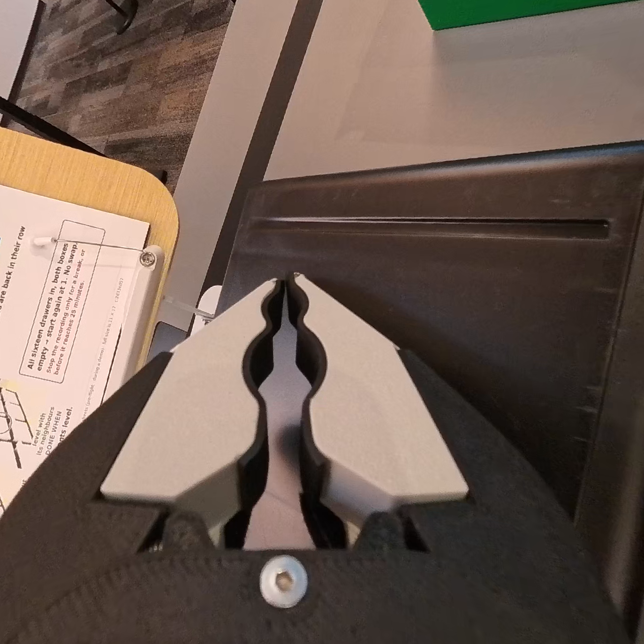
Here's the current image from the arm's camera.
How distant is the spot at pixel (x=546, y=202) from the spot at pixel (x=637, y=428)? In inches, please. Just the number.

2.5

Where along the depth axis is the spot at pixel (x=344, y=376), counting from the camera? In inches, please. Just the number.

3.5

Of the spot at pixel (x=321, y=41) and the spot at pixel (x=546, y=202), which sits deeper in the scene?

spot at pixel (x=321, y=41)

Looking at this photo, what's the depth of the spot at pixel (x=194, y=346)? In inches, please. Just the number.

3.7

